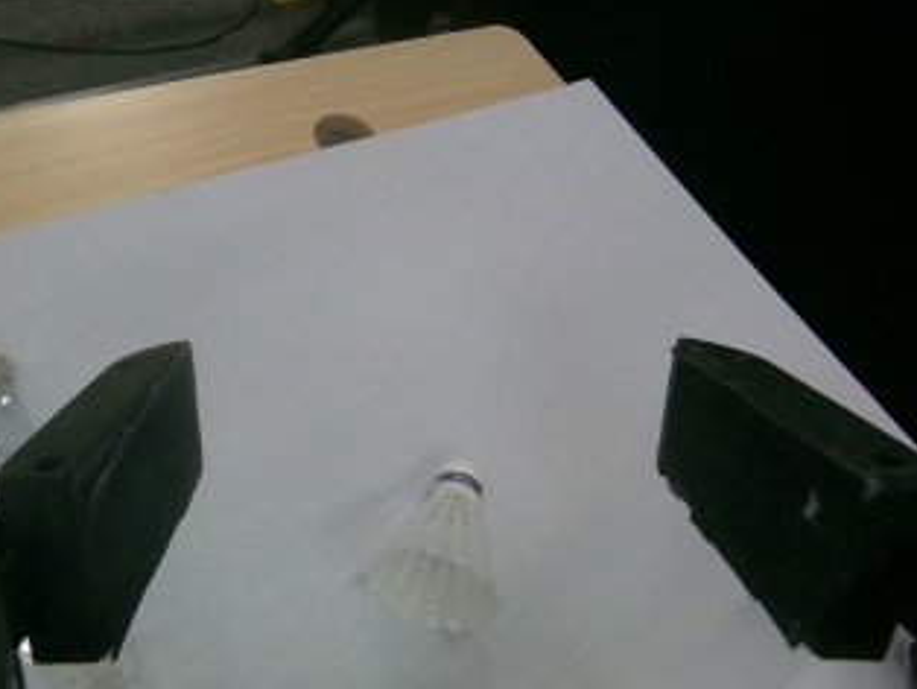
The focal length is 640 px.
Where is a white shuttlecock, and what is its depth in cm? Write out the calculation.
Location: (439, 559)
Edges: (410, 522), (496, 592)
Size in pixels = sqrt((496 - 410)^2 + (592 - 522)^2) = 111 px
Actual size ≈ 5.6 cm
Distance from the camera = focal length * actual size / size in pixels = 640 * 5.6 / 111 = 32.3 cm
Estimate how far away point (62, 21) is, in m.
1.31
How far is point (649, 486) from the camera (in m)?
0.39
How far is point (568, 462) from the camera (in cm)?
37.7
